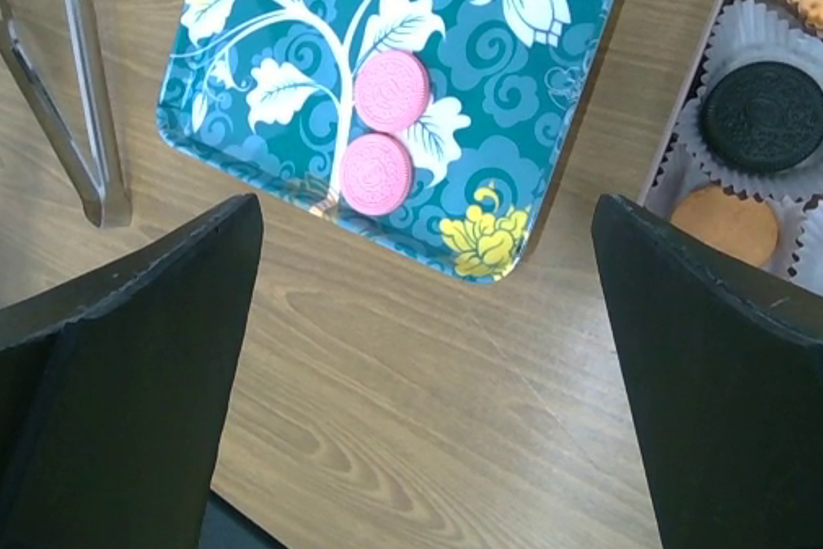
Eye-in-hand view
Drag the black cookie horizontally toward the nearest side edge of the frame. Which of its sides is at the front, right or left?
Right
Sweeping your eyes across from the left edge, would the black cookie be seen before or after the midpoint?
After
